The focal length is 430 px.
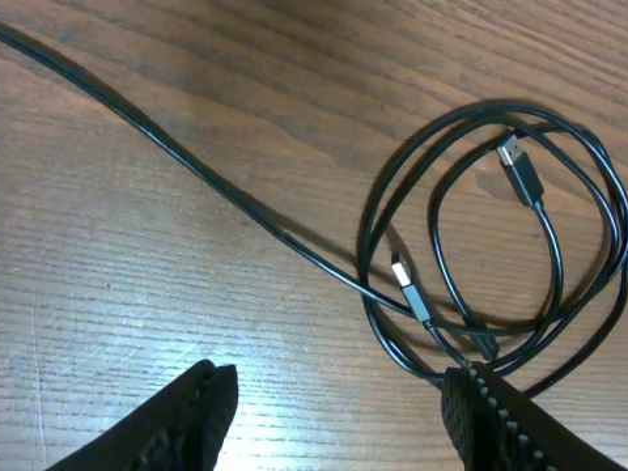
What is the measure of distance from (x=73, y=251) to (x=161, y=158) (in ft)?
0.17

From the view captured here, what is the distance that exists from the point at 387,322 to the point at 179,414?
0.17 metres

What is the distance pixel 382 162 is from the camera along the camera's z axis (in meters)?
0.21

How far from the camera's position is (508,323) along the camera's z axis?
0.24 m

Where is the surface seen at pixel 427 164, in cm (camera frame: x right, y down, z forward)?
(5.8, -3.6, 21.4)

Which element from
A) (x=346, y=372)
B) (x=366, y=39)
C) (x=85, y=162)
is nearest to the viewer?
(x=85, y=162)

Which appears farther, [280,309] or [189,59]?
[280,309]

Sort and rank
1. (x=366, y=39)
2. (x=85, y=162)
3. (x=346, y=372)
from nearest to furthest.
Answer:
(x=85, y=162), (x=366, y=39), (x=346, y=372)

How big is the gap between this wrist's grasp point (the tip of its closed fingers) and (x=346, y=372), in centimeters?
13.3

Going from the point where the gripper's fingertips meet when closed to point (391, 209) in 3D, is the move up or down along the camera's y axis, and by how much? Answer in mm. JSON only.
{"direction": "up", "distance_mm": 47}

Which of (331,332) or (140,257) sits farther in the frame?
(331,332)

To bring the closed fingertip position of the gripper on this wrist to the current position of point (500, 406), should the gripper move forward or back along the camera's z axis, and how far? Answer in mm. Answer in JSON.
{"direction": "back", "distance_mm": 26}

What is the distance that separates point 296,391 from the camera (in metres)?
0.22

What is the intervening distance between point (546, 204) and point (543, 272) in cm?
4.1

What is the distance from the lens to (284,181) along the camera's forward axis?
201 mm

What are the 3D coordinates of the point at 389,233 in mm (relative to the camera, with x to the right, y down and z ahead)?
(39, -1, 218)

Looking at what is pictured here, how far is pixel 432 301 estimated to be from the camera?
0.23 meters

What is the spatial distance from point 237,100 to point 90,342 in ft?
0.41

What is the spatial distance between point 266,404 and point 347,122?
145 millimetres

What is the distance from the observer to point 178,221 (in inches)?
7.60

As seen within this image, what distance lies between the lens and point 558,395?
25.9 centimetres

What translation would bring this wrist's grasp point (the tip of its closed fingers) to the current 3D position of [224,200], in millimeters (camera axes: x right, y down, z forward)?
(-46, -50, 101)

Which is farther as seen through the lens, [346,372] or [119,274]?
[346,372]

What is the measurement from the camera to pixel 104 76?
0.18 metres

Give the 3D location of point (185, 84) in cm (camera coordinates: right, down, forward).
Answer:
(-5.5, -6.5, 18.6)

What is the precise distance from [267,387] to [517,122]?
192 mm

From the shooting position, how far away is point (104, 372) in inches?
7.64
